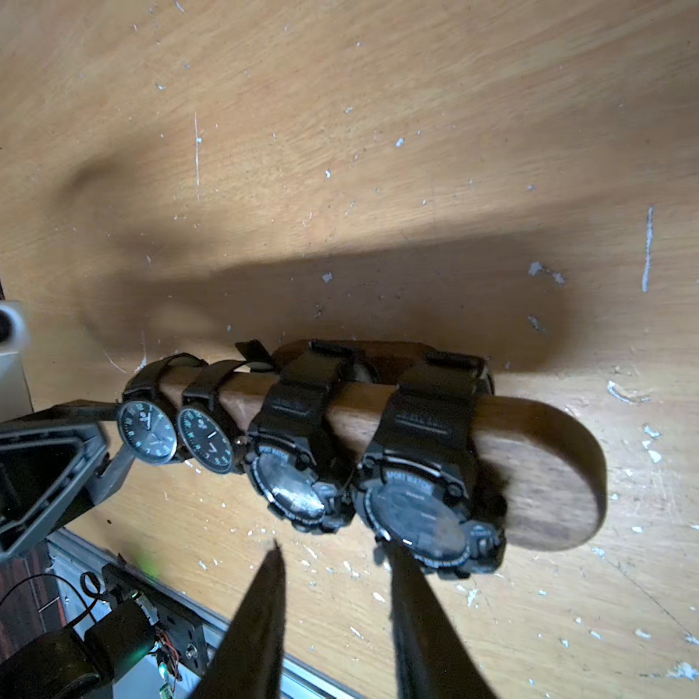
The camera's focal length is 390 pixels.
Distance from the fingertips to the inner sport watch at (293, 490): 3in.
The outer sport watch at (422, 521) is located 2in from the end effector's fingertips.
